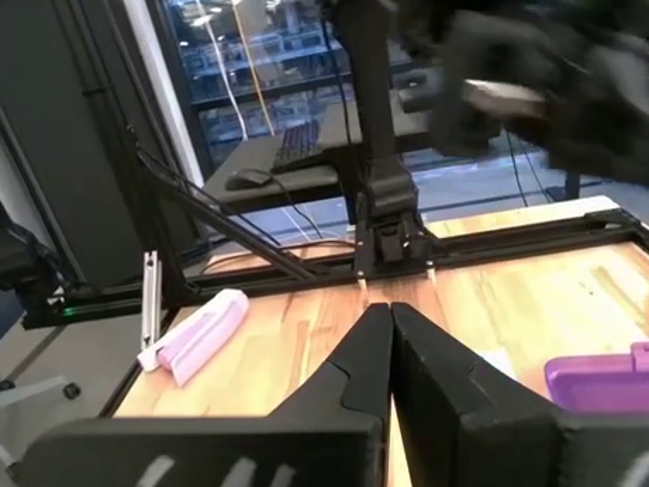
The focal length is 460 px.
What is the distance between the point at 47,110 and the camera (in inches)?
105.51

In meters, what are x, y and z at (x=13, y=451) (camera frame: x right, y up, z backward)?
(-1.152, -0.771, -1.741)

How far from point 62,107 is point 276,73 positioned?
151.7cm

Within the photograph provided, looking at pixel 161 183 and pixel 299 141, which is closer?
pixel 161 183

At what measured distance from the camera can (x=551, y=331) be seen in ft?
1.716

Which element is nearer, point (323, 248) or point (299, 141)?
point (323, 248)

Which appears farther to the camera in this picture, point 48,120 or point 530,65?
point 48,120

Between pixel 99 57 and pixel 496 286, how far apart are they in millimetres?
616

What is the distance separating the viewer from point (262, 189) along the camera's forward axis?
42.00 inches

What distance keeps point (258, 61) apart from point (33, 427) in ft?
9.131

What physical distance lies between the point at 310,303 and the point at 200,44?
11.070 feet

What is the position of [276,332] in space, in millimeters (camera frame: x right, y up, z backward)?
(-65, -125, -640)

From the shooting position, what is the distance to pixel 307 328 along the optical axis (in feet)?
2.085

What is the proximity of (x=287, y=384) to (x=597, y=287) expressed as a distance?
0.418 meters

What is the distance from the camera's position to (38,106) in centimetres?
265.7

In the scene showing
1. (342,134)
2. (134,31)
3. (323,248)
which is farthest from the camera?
(134,31)

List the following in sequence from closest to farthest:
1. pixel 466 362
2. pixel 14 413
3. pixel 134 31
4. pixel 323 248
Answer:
pixel 466 362, pixel 323 248, pixel 14 413, pixel 134 31

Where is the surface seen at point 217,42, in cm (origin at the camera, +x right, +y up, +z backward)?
(-80.9, 152.7, -349.3)

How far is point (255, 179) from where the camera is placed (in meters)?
1.079

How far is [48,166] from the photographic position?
2.705m

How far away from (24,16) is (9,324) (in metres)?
1.959

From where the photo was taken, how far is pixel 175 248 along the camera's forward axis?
730 millimetres

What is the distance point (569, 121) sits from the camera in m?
0.194
